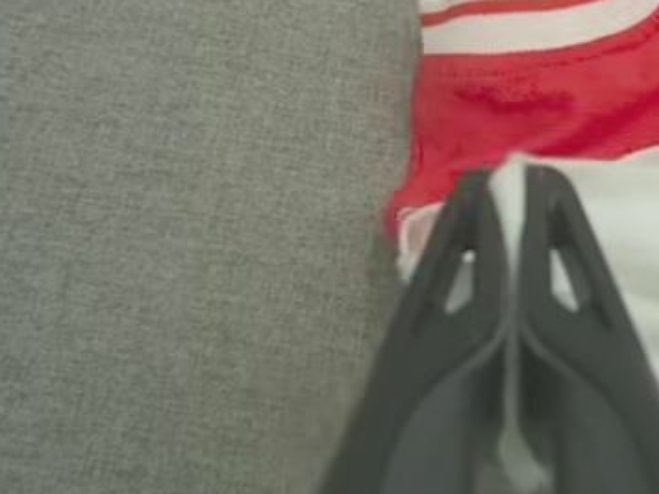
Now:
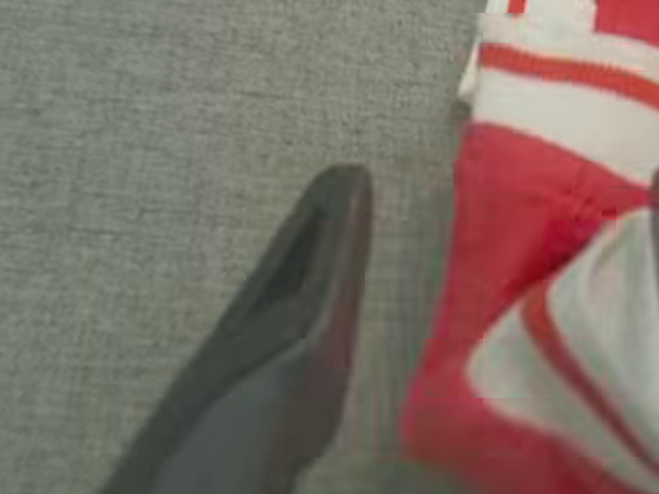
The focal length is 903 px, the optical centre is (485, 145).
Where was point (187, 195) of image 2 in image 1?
[318, 58]
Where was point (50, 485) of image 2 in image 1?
[231, 203]
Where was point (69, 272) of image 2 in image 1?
[245, 92]
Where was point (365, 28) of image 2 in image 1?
out of view
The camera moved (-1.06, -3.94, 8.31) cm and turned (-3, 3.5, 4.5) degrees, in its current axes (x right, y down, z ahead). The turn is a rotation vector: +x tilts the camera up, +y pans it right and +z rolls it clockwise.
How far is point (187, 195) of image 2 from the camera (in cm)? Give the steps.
Same point in image 1: (318, 58)
Lens distortion: small
Without the rotation = (318, 58) rotated by (3, -3.5, -4.5) degrees = (251, 24)
Disparity in y = 24 - 195 = -171 px
Pixels from centre = 24 - 145 = -121 px
Depth = (focal length * move down - pixels from centre * move ahead) / disparity = (903 * (-3.94) - (-121) * 8.31) / (-171) = (-3557.82 - (-1005.51)) / (-171) = -2552.31 / (-171) = 14.9 cm
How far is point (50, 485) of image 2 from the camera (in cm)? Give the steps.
Same point in image 1: (231, 203)
Lens distortion: small
Without the rotation = (231, 203) rotated by (3, -3.5, -4.5) degrees = (175, 179)
Disparity in y = 179 - 485 = -306 px
Pixels from centre = 179 - 145 = 34 px
Depth = (focal length * move down - pixels from centre * move ahead) / disparity = (903 * (-3.94) - 34 * 8.31) / (-306) = (-3557.82 - 282.54) / (-306) = -3840.36 / (-306) = 12.6 cm
